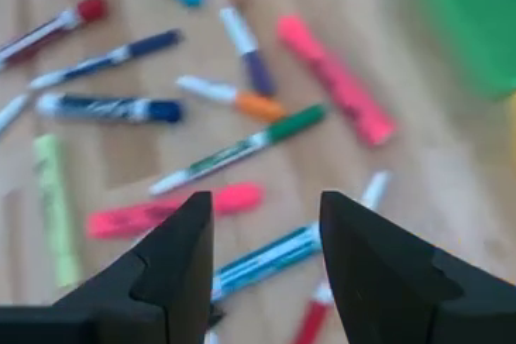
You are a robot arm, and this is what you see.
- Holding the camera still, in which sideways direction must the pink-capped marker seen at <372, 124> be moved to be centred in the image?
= left
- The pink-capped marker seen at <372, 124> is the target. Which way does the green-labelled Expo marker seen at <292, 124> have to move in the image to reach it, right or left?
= right
